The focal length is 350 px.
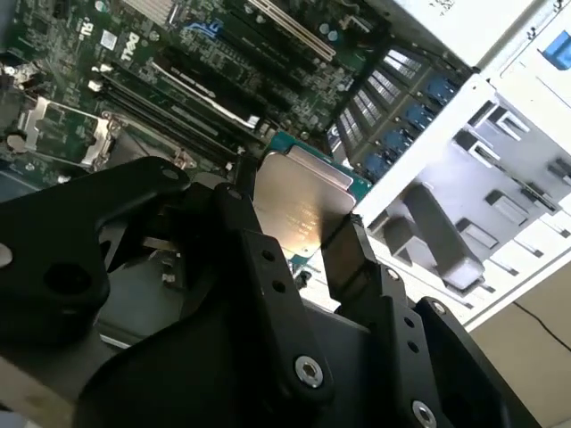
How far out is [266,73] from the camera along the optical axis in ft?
1.080

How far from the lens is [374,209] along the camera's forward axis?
23.0cm

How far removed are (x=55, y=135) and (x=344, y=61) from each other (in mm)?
302

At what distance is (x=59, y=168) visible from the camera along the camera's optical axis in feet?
1.258

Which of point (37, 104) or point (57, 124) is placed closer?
point (37, 104)

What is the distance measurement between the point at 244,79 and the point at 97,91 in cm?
13.7

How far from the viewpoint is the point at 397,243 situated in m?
0.417

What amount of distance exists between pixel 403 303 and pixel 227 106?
0.219 metres

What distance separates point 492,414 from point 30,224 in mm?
110

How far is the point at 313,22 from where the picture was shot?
0.301 metres

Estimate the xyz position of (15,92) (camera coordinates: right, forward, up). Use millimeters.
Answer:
(-263, 341, 119)

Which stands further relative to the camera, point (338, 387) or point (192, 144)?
point (192, 144)

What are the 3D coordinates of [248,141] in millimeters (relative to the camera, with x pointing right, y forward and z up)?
(-37, 362, 74)

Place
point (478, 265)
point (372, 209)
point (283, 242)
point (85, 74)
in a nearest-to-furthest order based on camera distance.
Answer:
point (283, 242) → point (372, 209) → point (478, 265) → point (85, 74)

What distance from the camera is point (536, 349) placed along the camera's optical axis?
1827mm

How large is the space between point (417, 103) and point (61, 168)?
0.368m

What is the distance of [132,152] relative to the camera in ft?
1.216

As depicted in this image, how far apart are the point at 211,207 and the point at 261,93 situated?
257mm

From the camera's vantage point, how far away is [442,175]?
1.316 feet

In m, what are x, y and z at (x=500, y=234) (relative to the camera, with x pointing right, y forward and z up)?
(0.273, 0.443, -0.027)

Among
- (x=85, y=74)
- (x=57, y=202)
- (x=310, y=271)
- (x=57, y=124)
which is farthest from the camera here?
(x=57, y=124)

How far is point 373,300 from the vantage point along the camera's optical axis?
0.107 metres

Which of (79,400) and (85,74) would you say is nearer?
(79,400)
